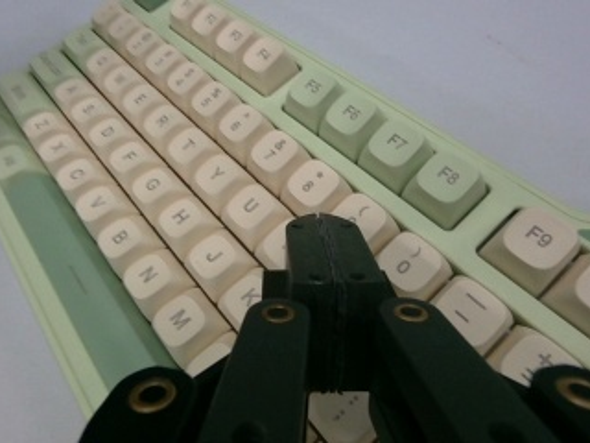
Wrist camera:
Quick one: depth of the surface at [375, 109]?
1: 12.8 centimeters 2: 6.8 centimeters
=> 1
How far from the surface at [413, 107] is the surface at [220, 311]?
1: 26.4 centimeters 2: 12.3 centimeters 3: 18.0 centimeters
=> 2
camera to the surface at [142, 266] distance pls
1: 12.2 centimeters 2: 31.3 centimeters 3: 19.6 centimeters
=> 1
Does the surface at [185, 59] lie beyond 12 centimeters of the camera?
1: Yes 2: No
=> 1
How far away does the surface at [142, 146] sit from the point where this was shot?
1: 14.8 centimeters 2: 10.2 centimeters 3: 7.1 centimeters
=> 1
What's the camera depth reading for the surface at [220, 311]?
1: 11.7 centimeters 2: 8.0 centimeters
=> 1
